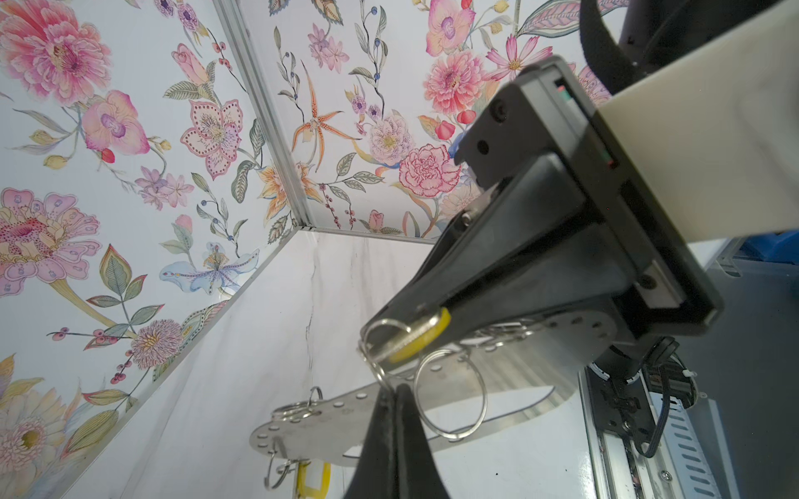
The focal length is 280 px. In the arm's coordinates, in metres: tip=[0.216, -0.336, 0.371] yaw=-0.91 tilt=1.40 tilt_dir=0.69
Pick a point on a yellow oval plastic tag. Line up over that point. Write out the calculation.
Yellow oval plastic tag: pixel (417, 335)
Spot straight below the gripper: (392, 404)
Gap right in the picture ≈ 0.011 m
Gap up in the picture ≈ 0.004 m
Picture right, in the arm's axes = (cos(yaw), sin(yaw)) = (cos(-0.91), sin(-0.91)) = (0.614, -0.790)
Picture up, in the arm's axes = (-sin(yaw), cos(yaw)) = (0.790, 0.614)
Move = gap right × picture right + gap up × picture up = 0.011 × (0.614, -0.790) + 0.004 × (0.790, 0.614) = (0.010, -0.006) m
New position = tip + move = (0.216, -0.336) + (0.010, -0.006) = (0.226, -0.342) m
Length of the move = √(0.010² + (-0.006)²) = 0.012 m
Already lined up (within 0.02 m)? 0.012 < 0.02, so yes
